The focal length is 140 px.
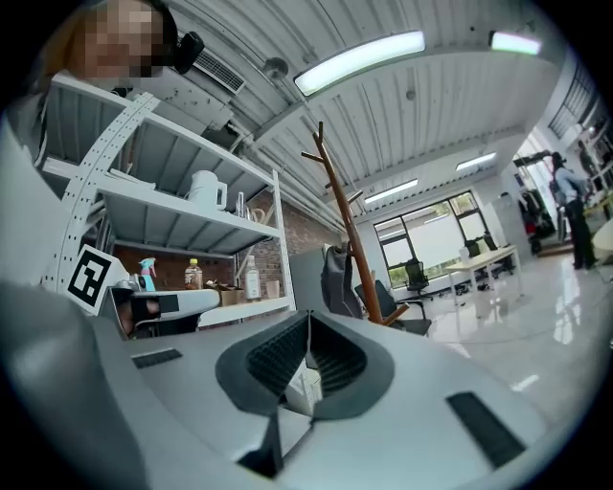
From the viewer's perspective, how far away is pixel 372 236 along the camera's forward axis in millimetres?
4270

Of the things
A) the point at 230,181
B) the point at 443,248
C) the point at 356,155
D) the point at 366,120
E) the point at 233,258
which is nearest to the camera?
the point at 230,181

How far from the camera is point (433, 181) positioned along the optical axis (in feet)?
9.89

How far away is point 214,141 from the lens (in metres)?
1.23

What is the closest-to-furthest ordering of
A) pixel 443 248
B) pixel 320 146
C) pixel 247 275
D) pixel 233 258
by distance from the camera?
1. pixel 320 146
2. pixel 247 275
3. pixel 233 258
4. pixel 443 248

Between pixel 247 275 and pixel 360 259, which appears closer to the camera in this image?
pixel 360 259

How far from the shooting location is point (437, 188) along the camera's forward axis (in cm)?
329.1

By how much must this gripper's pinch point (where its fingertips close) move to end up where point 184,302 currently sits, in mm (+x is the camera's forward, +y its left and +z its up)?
(13, 126, -12)

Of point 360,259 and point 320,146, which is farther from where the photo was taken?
point 320,146

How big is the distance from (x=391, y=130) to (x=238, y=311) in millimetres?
2751

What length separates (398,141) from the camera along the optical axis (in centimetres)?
187.0

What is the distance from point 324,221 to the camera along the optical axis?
352.4 centimetres

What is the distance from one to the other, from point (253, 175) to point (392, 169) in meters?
2.73

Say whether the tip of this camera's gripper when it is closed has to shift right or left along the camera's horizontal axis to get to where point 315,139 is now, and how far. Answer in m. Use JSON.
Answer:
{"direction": "right", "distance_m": 0.038}

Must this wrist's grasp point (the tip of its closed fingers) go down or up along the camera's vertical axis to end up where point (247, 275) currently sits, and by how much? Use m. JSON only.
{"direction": "down", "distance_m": 0.115}

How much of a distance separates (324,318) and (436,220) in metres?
5.09

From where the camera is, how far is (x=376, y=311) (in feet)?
1.14

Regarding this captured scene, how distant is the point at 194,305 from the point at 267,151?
7.351ft

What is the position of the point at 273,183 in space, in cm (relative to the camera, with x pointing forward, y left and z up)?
(104.1, 26.9, 45.2)

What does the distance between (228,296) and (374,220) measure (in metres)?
4.61

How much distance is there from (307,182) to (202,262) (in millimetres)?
2297

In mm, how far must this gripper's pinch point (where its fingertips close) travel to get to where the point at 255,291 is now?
656

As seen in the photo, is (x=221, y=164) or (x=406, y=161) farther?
(x=406, y=161)

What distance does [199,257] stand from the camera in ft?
3.31

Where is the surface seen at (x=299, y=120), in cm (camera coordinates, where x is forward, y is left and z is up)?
(148.8, 11.9, 152.9)

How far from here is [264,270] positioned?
5.213 feet

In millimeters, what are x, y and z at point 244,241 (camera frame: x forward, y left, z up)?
(986, 459, 6)
